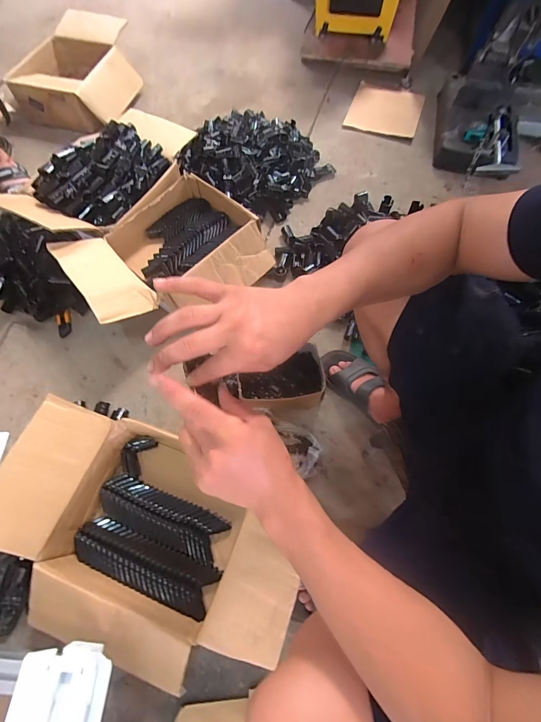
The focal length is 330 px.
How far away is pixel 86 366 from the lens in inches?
34.07

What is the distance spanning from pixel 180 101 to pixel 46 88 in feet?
1.574

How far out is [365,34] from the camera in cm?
138.4

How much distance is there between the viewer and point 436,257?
390mm

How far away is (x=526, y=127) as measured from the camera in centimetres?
128.1

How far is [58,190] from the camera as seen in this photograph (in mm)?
860

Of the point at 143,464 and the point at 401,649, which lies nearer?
the point at 401,649

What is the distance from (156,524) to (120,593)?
12.5cm

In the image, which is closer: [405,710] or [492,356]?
[405,710]

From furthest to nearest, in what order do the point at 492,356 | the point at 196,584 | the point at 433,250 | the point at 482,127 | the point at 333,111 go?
the point at 333,111
the point at 482,127
the point at 196,584
the point at 492,356
the point at 433,250

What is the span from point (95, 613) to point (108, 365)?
1.741ft

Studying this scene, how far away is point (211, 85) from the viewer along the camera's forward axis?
1350 millimetres

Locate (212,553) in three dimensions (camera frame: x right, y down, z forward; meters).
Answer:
(-0.120, 0.396, 0.687)

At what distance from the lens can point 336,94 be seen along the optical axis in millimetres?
1347

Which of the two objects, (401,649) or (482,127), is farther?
(482,127)

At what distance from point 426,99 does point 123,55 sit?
122.9cm

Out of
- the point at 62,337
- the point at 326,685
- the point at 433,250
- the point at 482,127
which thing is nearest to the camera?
the point at 326,685

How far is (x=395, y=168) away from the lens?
1.198 metres

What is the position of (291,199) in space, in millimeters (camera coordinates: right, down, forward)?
(67, -517, 1069)

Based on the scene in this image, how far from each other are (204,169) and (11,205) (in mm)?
526

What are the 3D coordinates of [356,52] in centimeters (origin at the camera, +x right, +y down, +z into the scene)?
(36.4, -130.2, 141.3)

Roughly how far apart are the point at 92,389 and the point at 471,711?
0.866 metres

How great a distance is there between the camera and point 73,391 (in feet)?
2.784
